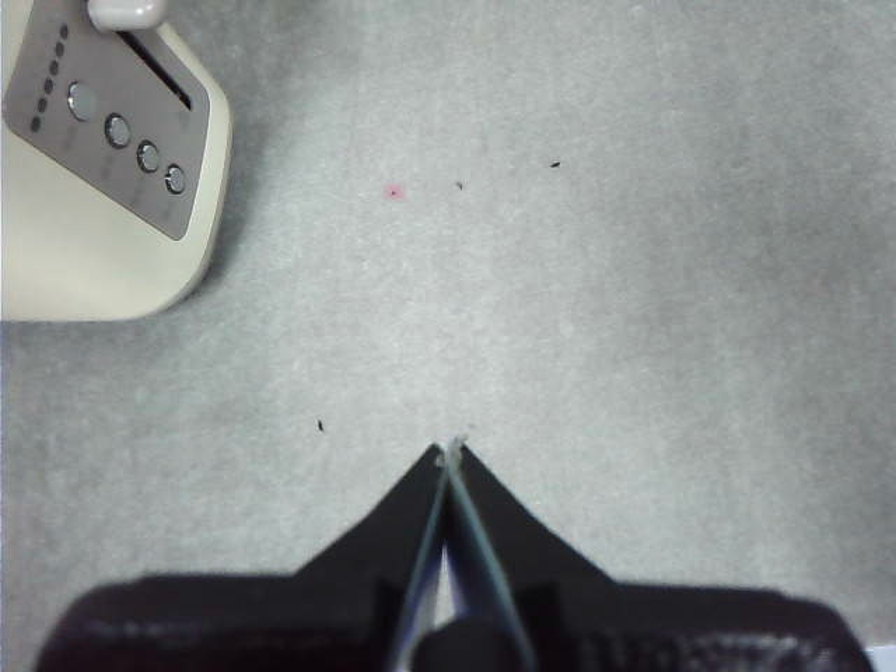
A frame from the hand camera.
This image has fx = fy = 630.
Operator: How far is the button at (81, 98) displaced sideways from the gripper fingers?
1) right by 14 centimeters 2) left by 14 centimeters
Robot: 2) left by 14 centimeters
Operator: Tell me whether the button at (81, 98) is above or below the gripper axis in the wrist view, and how far.
1) down by 7 centimeters 2) up by 7 centimeters
Robot: 2) up by 7 centimeters
Operator: find the forward offset of the button at (81, 98) from the fingertips along the gripper's pointing direction
1) 14 centimeters 2) 20 centimeters
Robot: 1) 14 centimeters
